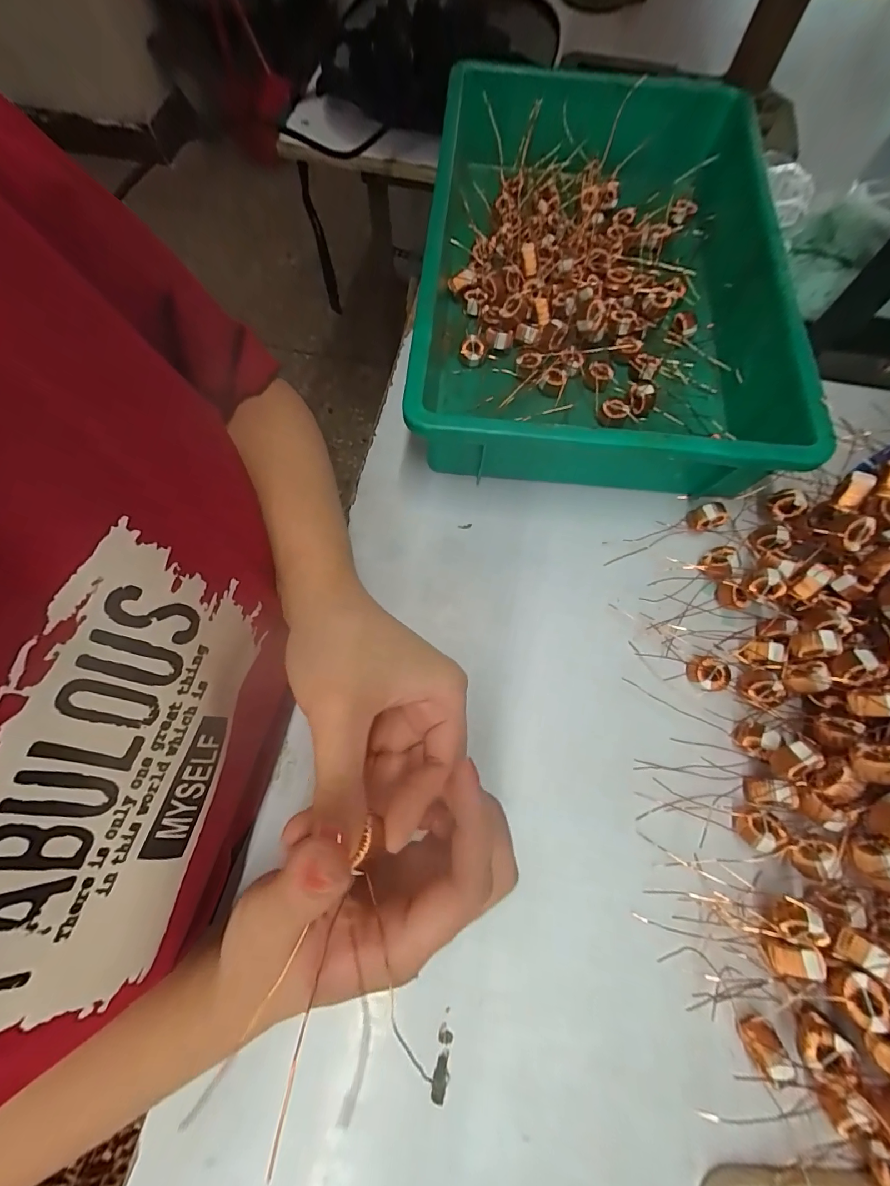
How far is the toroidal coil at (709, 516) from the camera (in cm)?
33.5
